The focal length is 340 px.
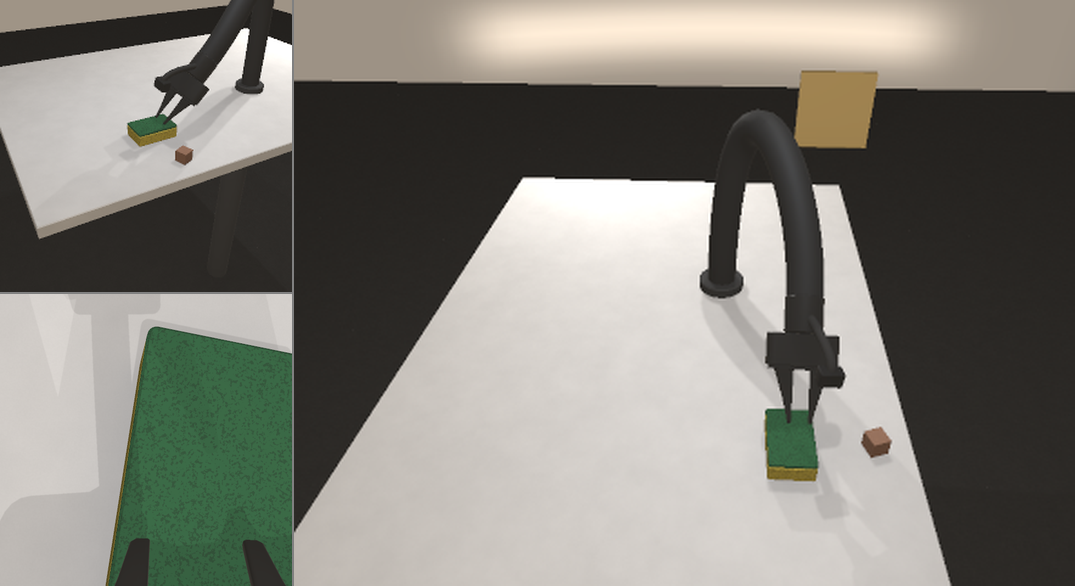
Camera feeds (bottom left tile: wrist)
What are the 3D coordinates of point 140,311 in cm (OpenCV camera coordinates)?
(-0.2, -5.8, 15.1)

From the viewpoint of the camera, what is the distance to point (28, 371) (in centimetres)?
14.3

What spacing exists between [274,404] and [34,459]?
0.096 meters

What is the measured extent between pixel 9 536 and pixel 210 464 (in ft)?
0.278

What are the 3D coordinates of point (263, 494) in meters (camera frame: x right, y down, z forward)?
(0.039, 0.018, 0.112)

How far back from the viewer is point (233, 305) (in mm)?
156

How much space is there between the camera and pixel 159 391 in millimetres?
112

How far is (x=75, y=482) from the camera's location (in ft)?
0.461

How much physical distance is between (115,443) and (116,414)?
0.041ft

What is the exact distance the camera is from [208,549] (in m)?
0.108

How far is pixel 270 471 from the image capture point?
0.113 m

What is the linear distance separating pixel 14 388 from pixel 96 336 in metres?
0.041

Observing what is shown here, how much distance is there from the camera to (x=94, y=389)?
14.5 cm

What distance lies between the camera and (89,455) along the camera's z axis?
14.2 centimetres

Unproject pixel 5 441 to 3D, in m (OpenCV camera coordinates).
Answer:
(-0.057, 0.001, 0.139)

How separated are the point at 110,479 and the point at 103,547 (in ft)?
0.091

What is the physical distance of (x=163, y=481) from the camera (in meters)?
0.109
